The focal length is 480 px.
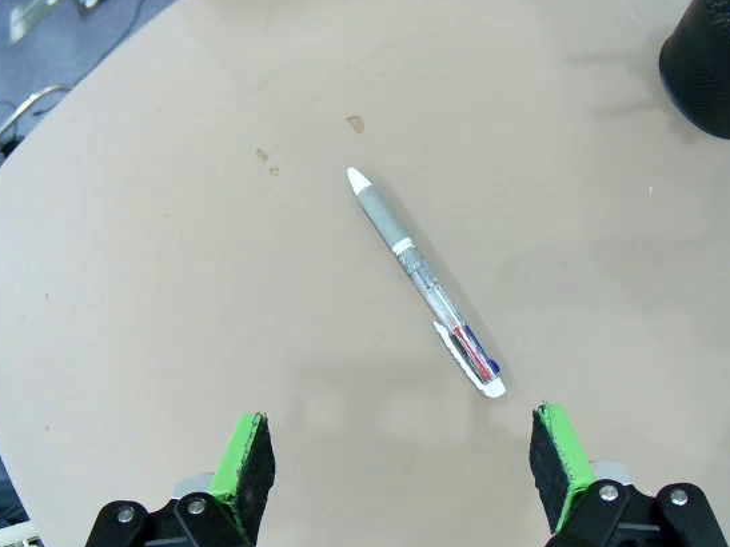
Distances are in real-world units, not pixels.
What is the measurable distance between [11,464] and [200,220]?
25.1cm

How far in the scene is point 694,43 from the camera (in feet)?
0.618

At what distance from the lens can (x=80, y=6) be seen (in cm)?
143.7

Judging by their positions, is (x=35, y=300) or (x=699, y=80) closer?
(x=699, y=80)

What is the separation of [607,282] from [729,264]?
3.11 inches

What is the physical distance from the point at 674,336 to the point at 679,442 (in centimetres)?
5.8

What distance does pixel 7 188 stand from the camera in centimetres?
31.5

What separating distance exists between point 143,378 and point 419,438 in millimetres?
167

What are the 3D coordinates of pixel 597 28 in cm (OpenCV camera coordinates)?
(14.2, -15.4, 24.9)

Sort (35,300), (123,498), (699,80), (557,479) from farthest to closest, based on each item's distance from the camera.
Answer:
(35,300)
(123,498)
(699,80)
(557,479)

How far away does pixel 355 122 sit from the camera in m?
0.266

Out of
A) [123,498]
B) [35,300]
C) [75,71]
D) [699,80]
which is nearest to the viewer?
[699,80]

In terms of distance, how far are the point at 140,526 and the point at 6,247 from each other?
1.069 ft

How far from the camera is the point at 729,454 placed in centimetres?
20.0

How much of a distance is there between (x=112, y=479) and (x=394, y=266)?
0.225 m

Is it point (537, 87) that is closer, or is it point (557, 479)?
point (557, 479)

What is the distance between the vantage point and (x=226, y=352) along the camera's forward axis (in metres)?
0.260

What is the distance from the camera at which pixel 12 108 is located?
55.61 inches

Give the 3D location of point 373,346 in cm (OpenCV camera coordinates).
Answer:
(0.4, 3.7, 24.6)

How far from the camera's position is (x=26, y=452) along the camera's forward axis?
28.0 cm

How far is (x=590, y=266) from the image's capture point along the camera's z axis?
0.759 feet

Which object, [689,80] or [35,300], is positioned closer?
[689,80]

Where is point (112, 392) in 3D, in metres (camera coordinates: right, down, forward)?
(-0.160, 0.074, 0.270)
